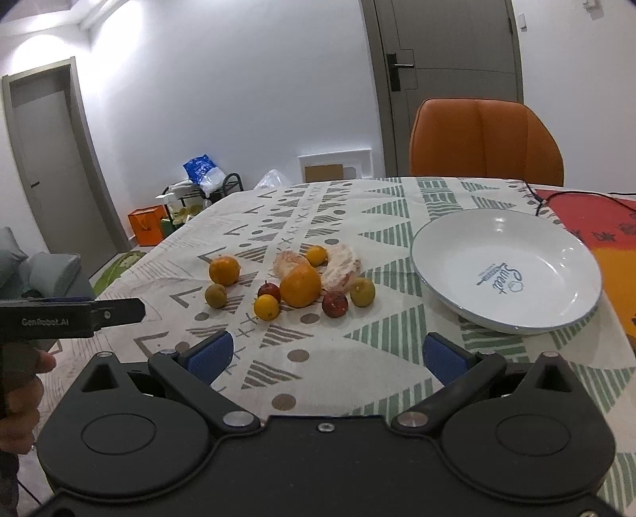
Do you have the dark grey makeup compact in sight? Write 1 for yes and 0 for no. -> 0
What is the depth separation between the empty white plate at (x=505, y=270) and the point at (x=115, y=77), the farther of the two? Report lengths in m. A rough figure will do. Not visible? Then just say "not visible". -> 1.4 metres
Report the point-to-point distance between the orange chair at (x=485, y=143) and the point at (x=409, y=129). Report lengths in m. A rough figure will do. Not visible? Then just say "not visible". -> 0.9 metres
